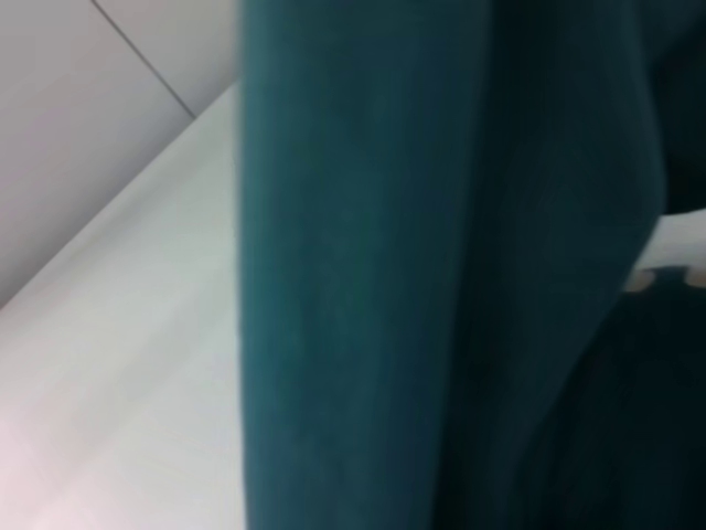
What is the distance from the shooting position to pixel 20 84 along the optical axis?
0.70m

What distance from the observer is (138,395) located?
1.415ft

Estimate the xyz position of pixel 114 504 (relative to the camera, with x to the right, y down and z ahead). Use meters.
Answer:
(-0.134, 0.129, 0.369)

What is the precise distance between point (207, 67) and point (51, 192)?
0.23 m

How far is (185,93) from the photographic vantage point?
793 millimetres

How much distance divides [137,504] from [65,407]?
151 millimetres

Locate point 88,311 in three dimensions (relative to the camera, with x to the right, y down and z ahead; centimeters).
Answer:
(-22.8, 3.7, 56.7)

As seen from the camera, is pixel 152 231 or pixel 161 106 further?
pixel 161 106

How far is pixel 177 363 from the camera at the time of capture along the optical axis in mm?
430

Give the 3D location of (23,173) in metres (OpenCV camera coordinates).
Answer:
(-0.361, -0.101, 0.726)

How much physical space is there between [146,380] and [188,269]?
10.7cm

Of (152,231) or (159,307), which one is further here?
(152,231)

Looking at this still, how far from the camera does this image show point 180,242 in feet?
1.84

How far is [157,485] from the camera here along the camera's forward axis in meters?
0.36

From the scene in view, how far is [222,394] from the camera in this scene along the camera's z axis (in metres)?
0.38

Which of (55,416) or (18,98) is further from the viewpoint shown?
(18,98)

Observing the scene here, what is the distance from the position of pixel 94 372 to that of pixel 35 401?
62mm

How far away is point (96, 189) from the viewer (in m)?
0.77

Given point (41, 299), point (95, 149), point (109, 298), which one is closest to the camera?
point (109, 298)

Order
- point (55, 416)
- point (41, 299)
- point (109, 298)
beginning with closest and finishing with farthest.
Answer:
1. point (55, 416)
2. point (109, 298)
3. point (41, 299)

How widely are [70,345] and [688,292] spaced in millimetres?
462

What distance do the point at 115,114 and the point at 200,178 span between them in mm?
199

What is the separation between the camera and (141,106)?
0.77 metres
